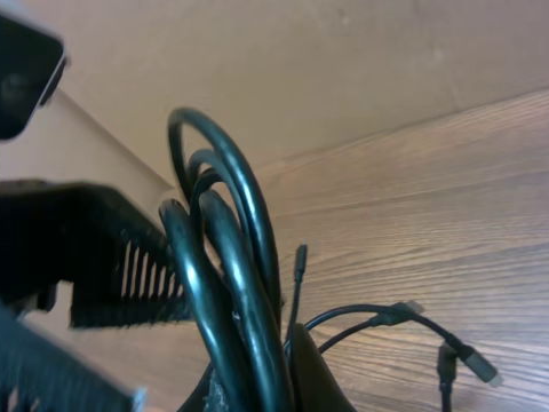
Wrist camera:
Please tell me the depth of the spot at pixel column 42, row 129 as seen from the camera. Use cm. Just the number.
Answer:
94.2
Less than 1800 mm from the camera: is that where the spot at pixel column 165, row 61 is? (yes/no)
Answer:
Yes
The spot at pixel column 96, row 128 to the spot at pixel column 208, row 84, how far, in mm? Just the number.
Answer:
464
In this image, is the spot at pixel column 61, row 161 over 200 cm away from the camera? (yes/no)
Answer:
No
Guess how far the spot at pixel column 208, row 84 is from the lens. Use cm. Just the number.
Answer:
74.8
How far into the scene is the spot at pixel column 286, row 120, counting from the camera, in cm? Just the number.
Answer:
75.8
